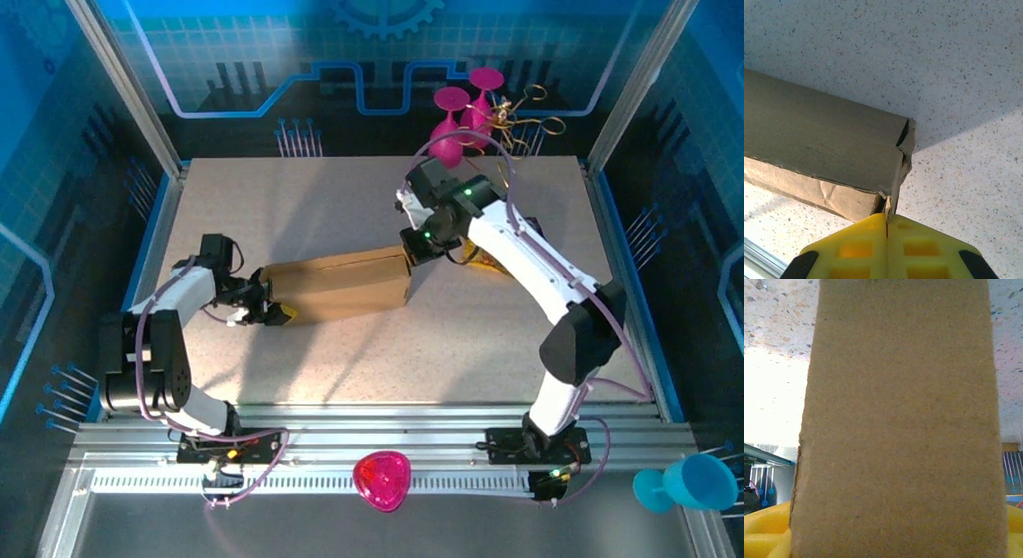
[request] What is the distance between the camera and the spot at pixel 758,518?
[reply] 67 mm.
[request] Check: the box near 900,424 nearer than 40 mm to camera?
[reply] No.
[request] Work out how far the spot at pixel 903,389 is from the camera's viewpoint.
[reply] 61 mm.
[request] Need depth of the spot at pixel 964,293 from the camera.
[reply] 68 mm.
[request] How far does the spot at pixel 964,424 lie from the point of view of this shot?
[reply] 58 mm.
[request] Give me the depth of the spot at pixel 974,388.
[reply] 60 mm.
